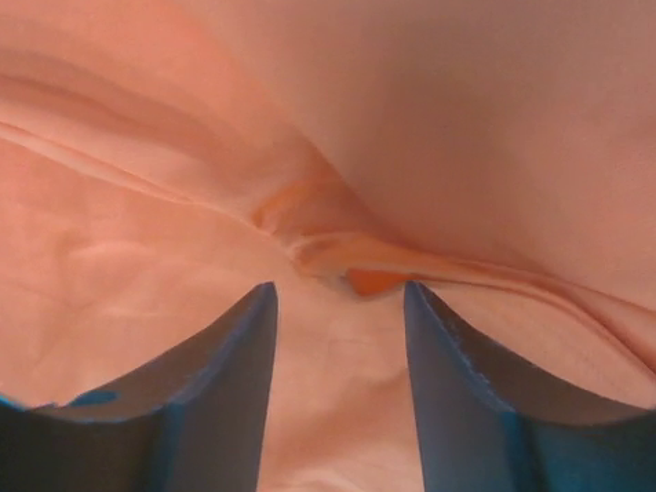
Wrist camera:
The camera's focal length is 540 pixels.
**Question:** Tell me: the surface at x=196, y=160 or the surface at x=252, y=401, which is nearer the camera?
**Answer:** surface at x=252, y=401

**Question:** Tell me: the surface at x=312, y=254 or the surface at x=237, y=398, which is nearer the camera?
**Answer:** surface at x=237, y=398

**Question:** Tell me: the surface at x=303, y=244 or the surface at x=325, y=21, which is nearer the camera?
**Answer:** surface at x=325, y=21

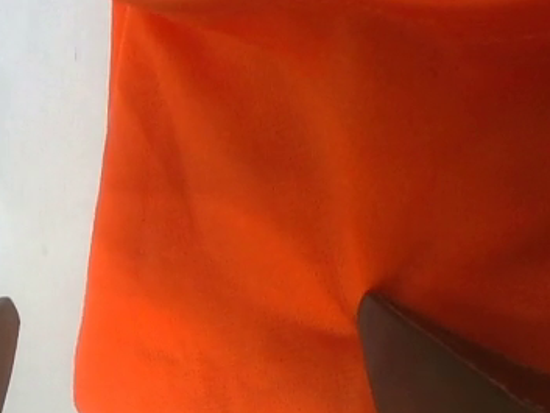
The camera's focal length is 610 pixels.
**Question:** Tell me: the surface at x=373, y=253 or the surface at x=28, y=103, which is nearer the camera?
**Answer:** surface at x=373, y=253

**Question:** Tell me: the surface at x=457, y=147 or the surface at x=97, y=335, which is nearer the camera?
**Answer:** surface at x=457, y=147

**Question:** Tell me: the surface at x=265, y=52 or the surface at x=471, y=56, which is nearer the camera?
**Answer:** surface at x=471, y=56

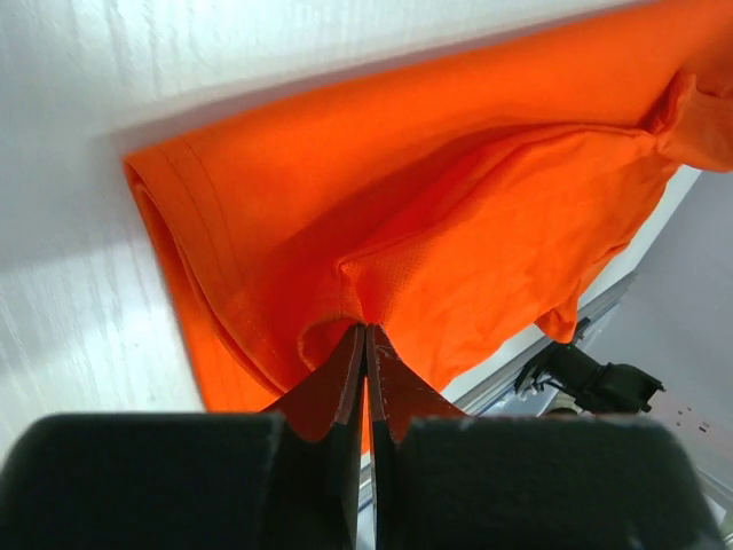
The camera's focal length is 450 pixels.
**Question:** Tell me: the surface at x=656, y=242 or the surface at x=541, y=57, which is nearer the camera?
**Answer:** surface at x=541, y=57

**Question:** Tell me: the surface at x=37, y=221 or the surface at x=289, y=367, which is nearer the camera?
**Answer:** surface at x=37, y=221

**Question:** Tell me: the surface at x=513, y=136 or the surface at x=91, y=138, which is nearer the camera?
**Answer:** surface at x=91, y=138

